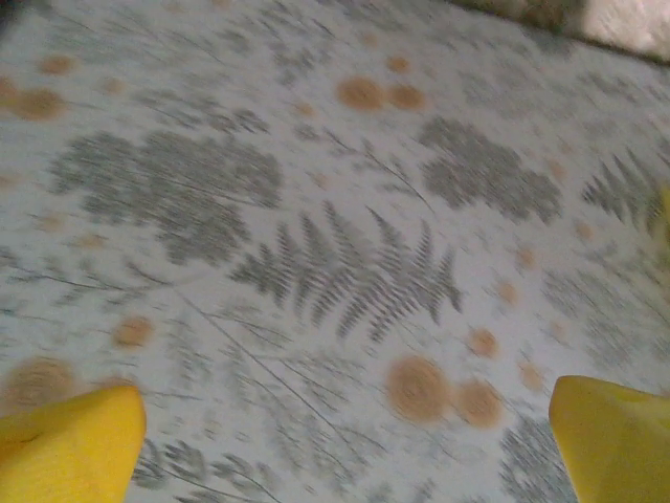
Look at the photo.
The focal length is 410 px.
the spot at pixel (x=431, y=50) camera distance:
382 mm.
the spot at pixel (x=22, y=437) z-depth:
71 mm.
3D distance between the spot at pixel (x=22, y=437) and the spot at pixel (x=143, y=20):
372 mm.
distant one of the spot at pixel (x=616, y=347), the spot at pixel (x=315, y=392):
The spot at pixel (x=616, y=347).
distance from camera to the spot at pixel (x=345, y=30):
376 mm.
